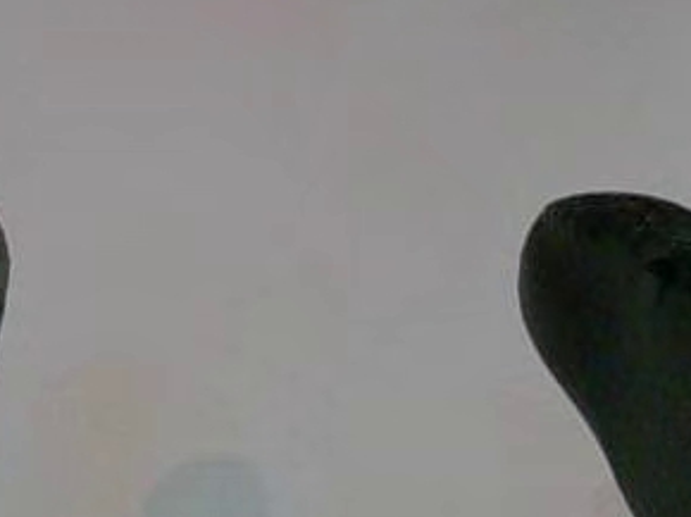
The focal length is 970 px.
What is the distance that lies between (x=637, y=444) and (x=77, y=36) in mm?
221

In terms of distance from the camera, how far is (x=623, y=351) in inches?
3.70

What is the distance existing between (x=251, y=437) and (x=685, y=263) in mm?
99

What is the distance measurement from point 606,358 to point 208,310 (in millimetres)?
106

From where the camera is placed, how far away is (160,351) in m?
0.178

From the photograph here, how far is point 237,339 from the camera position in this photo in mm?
186

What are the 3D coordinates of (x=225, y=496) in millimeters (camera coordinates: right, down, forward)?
(-20, 38, 158)

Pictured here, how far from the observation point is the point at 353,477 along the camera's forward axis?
0.547 feet

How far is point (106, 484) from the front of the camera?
0.153 meters

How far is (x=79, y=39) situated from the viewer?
0.270m

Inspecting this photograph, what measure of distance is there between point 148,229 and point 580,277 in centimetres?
12.5

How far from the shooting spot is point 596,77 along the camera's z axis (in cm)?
34.1

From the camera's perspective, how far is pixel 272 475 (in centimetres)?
16.3

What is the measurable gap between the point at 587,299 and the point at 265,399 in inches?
3.50

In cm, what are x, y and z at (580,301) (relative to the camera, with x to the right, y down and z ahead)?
(2.2, 0.4, 10.0)

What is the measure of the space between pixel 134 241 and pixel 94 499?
6.5 cm

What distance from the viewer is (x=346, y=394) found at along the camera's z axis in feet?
0.595

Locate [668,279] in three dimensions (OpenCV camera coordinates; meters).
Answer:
(0.026, 0.002, 0.086)
